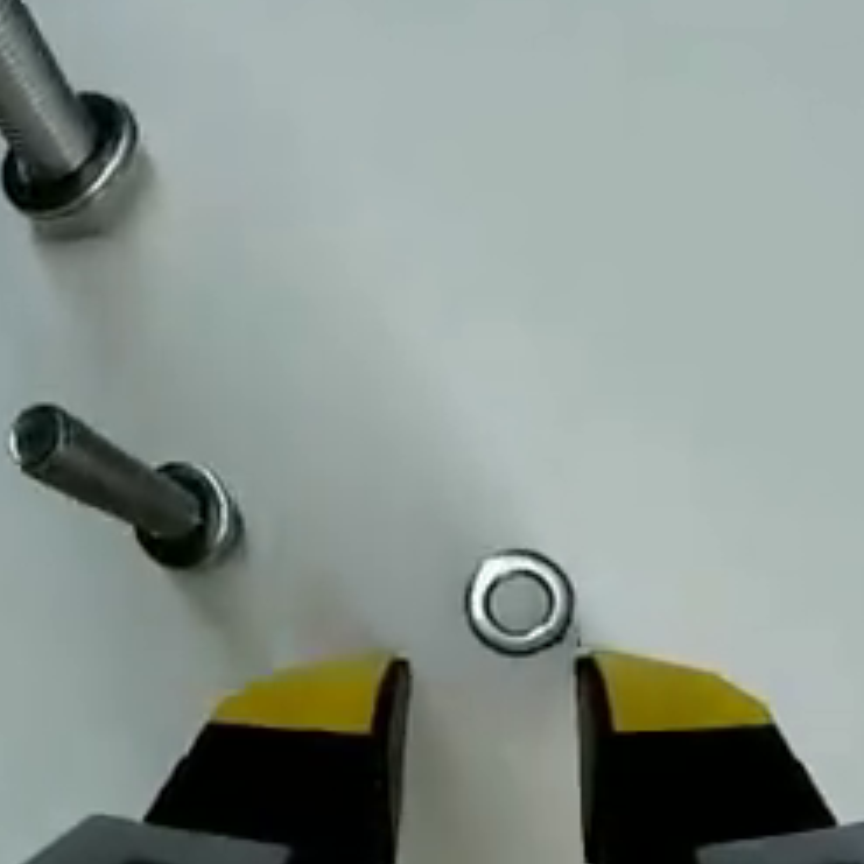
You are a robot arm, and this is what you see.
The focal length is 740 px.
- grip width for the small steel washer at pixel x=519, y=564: 1.9 cm
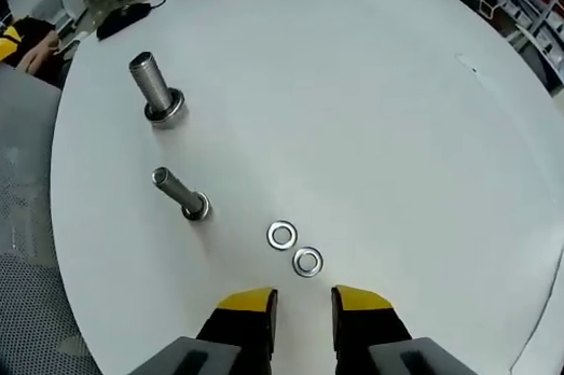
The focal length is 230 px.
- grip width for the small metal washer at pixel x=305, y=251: 1.9 cm
